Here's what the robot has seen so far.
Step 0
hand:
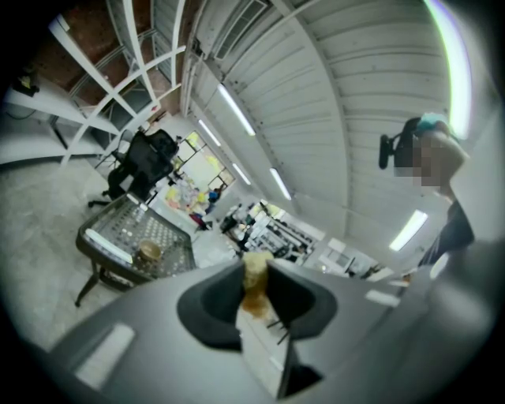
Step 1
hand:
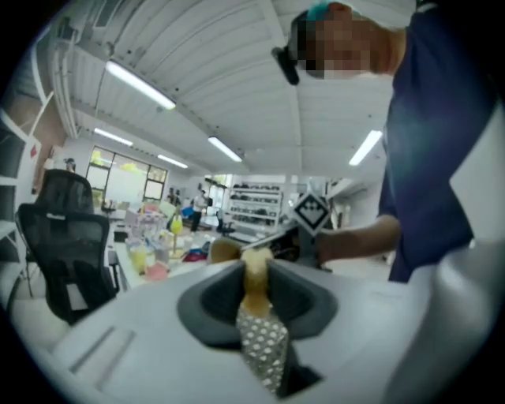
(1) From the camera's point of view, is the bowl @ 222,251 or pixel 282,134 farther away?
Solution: Pixel 282,134
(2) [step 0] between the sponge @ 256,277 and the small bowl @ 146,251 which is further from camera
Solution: The small bowl
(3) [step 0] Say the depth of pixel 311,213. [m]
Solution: 3.64 m
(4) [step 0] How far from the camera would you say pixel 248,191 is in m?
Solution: 5.26 m
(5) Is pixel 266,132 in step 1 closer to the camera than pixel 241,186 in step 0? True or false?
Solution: True
